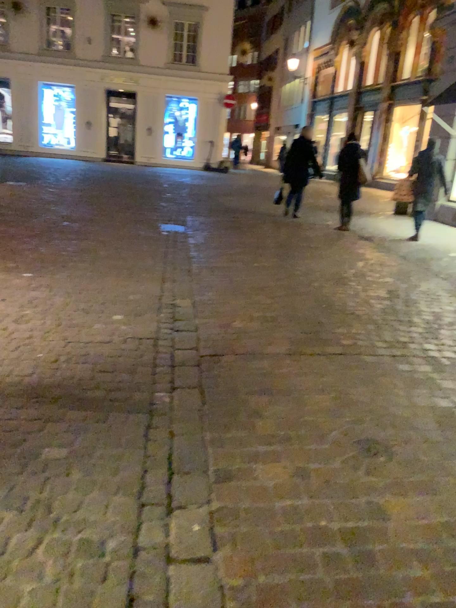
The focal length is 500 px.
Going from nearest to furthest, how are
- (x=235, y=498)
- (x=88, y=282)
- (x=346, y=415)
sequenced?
1. (x=235, y=498)
2. (x=346, y=415)
3. (x=88, y=282)

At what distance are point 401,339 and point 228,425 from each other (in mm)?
1833

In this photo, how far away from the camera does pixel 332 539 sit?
173cm

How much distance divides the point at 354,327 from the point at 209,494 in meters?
2.19

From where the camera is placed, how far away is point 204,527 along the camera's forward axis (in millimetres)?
1747

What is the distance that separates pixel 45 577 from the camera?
4.87 feet

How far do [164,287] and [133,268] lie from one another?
62cm

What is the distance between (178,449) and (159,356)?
95 cm

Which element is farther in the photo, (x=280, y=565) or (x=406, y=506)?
(x=406, y=506)

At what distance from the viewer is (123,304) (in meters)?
3.86

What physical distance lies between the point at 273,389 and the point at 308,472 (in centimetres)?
71

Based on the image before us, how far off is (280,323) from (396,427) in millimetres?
1417

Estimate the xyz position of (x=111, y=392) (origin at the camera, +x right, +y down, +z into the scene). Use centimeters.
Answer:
(-59, 48, 257)

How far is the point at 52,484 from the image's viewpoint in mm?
1865

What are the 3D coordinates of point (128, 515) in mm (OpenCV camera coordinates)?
(-346, 762, 1765)

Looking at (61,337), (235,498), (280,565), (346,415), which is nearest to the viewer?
(280,565)

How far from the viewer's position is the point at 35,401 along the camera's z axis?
2.40m

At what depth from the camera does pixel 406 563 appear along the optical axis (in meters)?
1.65

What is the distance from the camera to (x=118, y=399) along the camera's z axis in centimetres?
252

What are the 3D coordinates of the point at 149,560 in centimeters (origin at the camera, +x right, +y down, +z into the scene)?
(-24, 83, 159)

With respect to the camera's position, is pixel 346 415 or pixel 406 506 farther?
pixel 346 415

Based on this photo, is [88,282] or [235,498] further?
[88,282]

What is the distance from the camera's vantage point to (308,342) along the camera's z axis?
3424 millimetres
